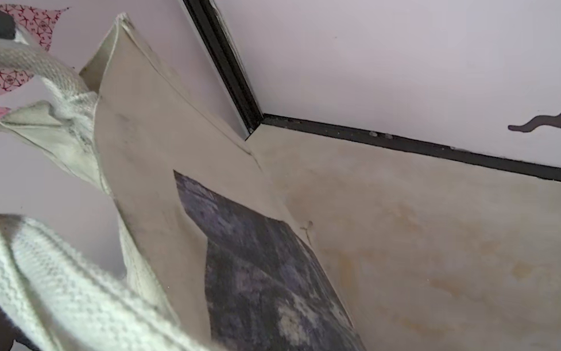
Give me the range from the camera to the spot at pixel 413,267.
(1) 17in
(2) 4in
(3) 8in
(1) 17in
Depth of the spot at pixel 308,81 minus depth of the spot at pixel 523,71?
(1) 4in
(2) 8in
(2) 8in
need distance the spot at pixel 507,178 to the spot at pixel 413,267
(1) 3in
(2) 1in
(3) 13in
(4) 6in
(4) 6in
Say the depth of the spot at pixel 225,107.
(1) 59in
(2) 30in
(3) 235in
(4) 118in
(2) 30in
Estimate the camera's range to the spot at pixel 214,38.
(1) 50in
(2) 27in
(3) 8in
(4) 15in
(2) 27in
